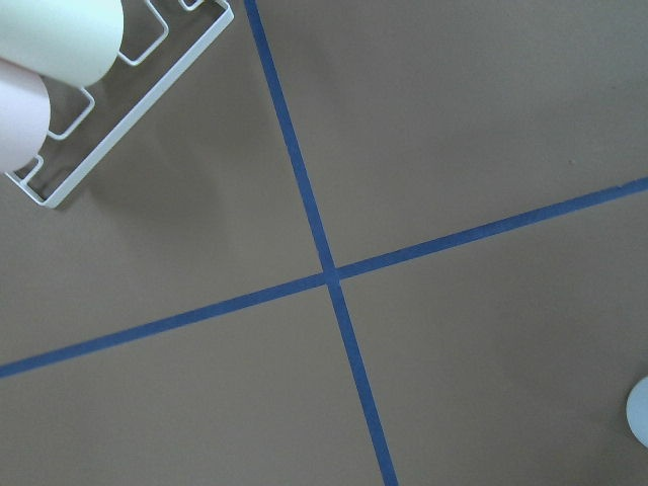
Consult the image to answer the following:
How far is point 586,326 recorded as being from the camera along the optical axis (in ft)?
1.156

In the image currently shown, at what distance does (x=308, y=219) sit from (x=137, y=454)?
0.224 meters

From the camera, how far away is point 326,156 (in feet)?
1.244

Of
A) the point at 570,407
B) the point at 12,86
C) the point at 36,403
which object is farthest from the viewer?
the point at 36,403

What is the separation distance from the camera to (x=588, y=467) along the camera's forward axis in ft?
1.121

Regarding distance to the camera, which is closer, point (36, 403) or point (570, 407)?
point (570, 407)

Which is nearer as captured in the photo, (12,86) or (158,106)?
(12,86)

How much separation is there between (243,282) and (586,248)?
10.46 inches

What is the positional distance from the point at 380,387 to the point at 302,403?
6.1cm

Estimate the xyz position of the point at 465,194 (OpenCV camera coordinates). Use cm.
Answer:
(11.0, -4.0, 36.9)

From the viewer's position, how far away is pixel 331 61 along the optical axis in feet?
1.274

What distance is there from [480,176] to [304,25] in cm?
19.2

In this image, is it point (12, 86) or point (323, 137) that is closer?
point (12, 86)

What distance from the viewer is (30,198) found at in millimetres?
390

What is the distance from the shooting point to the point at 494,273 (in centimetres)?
36.1

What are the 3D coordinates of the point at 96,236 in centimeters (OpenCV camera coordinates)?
(-18.5, -0.8, 38.3)

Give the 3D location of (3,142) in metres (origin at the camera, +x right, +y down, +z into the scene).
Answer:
(-0.193, -0.062, 0.281)

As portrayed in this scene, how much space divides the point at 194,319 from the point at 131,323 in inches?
2.02

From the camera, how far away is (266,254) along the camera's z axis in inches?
14.67

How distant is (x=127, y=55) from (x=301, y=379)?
0.998ft

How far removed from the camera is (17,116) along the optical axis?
0.282 meters

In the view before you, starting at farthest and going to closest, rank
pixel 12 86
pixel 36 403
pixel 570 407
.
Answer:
pixel 36 403 → pixel 570 407 → pixel 12 86

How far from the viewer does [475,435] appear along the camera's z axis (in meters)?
0.349
